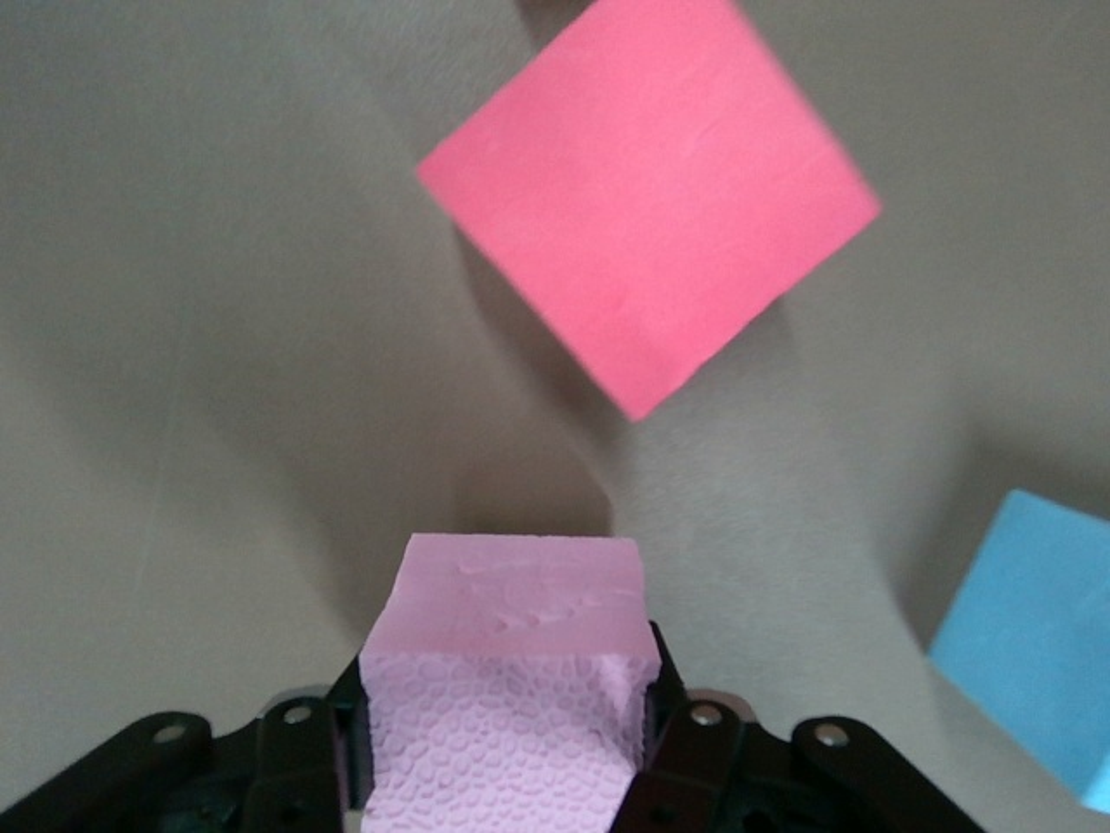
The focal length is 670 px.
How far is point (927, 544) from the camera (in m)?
0.20
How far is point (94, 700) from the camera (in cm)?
19.6
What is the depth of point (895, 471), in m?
0.20
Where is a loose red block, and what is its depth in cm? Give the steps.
Position in the image: (646, 196)
Edge pixels: (521, 294), (781, 70)
Apparent size = sqrt((781 - 521)^2 + (294 - 70)^2) = 343 px
True size: about 5.9 cm
Distance = focal length * true size / apparent size = 670 * 5.9 / 343 = 11.5 cm
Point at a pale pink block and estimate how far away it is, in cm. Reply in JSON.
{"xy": [514, 679], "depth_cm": 13.2}
